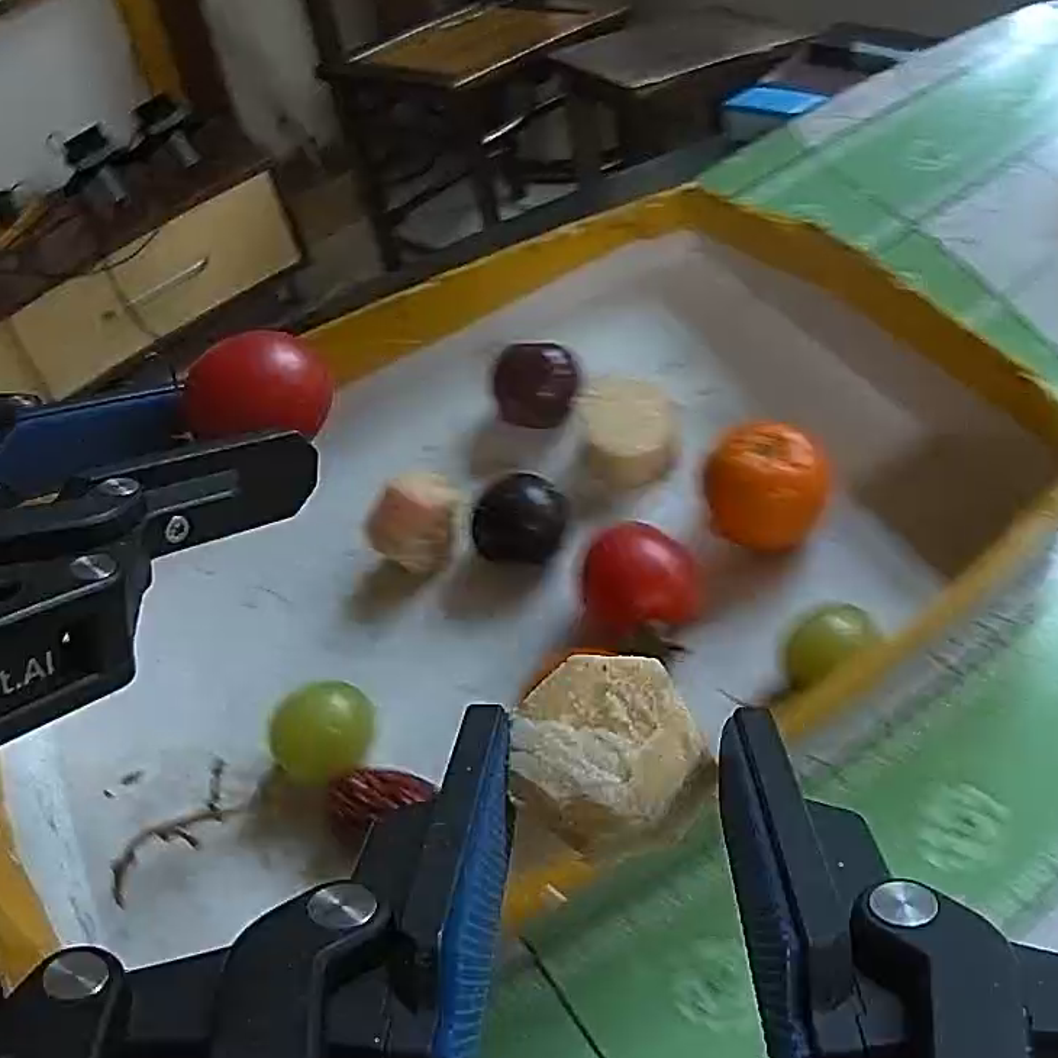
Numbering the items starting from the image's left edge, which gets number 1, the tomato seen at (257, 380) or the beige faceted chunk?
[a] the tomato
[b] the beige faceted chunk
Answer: a
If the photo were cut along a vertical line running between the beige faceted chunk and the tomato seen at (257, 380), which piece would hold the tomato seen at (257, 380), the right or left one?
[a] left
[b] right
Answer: a
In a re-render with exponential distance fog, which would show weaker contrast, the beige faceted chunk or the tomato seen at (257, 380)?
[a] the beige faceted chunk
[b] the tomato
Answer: b
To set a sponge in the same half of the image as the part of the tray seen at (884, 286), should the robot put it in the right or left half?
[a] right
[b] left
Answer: a
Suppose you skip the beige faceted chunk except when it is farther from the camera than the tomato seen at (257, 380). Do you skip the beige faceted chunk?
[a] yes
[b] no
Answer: a
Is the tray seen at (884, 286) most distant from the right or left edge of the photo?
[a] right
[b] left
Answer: b
